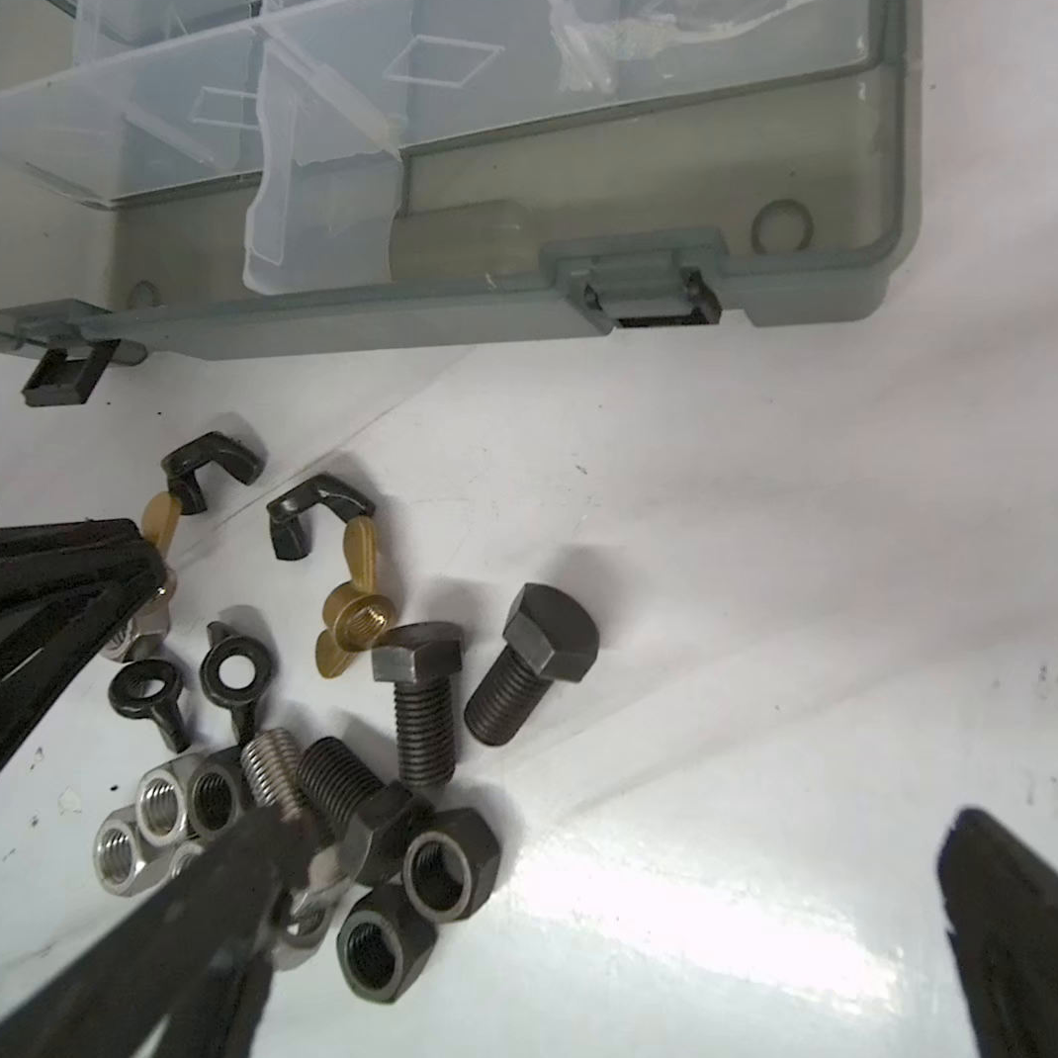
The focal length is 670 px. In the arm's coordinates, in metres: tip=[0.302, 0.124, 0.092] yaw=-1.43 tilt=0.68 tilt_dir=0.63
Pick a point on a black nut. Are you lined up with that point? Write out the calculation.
Black nut: pixel (453, 859)
Going straight down, the gripper lands at: (716, 716)
Gap right in the picture ≈ -0.076 m
Gap up in the picture ≈ -0.043 m
Picture right, in the arm's axes = (cos(yaw), sin(yaw)) = (cos(-1.43), sin(-1.43)) = (0.140, -0.990)
Picture up, in the arm's axes = (-sin(yaw), cos(yaw)) = (0.990, 0.140)
Move = gap right * picture right + gap up * picture up = -0.076 * (0.140, -0.990) + (-0.043) * (0.990, 0.140) = (-0.053, 0.069) m
Target = tip + move = (0.302, 0.124) + (-0.053, 0.069) = (0.249, 0.193) m
Distance to move = sqrt((-0.053)^2 + 0.069^2) = 0.087 m
Lined up (within 0.02 m)? 0.087 >= 0.02, so no
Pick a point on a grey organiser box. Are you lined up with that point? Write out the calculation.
Grey organiser box: pixel (486, 192)
Going straight down, the gripper lands at: (716, 716)
Gap right in the picture ≈ -0.068 m
Gap up in the picture ≈ 0.142 m
Picture right, in the arm's axes = (cos(yaw), sin(yaw)) = (cos(-1.43), sin(-1.43)) = (0.140, -0.990)
Picture up, in the arm's axes = (-sin(yaw), cos(yaw)) = (0.990, 0.140)
Move = gap right * picture right + gap up * picture up = -0.068 * (0.140, -0.990) + 0.142 * (0.990, 0.140) = (0.131, 0.087) m
Target = tip + move = (0.302, 0.124) + (0.131, 0.087) = (0.433, 0.211) m
Distance to move = sqrt(0.131^2 + 0.087^2) = 0.157 m
Lined up (within 0.02 m)? 0.157 >= 0.02, so no
